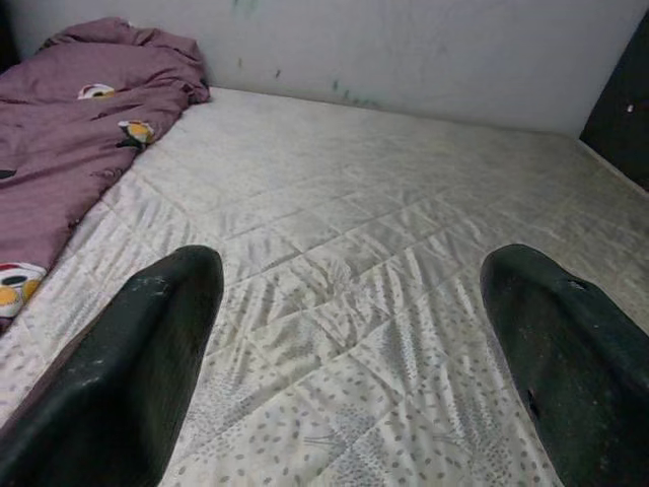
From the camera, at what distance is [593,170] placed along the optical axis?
1.112 metres

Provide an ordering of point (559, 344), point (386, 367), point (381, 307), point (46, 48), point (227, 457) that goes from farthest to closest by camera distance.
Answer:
point (46, 48), point (381, 307), point (386, 367), point (227, 457), point (559, 344)

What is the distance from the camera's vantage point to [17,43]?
3.856ft

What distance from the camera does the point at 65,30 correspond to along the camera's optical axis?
109.9 cm

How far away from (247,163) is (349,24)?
1.849 ft

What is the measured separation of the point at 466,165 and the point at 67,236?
0.860m

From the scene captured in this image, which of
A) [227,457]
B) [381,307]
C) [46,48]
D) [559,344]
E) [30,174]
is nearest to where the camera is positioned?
[559,344]

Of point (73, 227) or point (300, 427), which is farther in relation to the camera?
point (73, 227)

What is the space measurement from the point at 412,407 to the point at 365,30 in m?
1.036

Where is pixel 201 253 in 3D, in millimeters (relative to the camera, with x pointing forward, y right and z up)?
(90, -27, -2)

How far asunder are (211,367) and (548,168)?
3.246 feet

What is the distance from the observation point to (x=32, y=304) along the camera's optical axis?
0.520m

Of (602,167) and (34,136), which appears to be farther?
(602,167)

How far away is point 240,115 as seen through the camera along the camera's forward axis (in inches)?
42.24

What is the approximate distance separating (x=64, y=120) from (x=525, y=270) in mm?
992

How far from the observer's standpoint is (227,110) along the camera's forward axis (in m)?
1.085

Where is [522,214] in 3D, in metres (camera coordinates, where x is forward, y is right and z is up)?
(0.869, 0.412, 0.062)

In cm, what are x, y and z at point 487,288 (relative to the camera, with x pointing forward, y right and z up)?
(10.2, 4.0, -1.1)

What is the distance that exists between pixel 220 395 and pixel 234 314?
11.9cm

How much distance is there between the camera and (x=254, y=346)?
51.1cm

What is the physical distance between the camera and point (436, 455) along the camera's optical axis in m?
0.431

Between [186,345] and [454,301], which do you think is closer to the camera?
[186,345]

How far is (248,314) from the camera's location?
551 millimetres
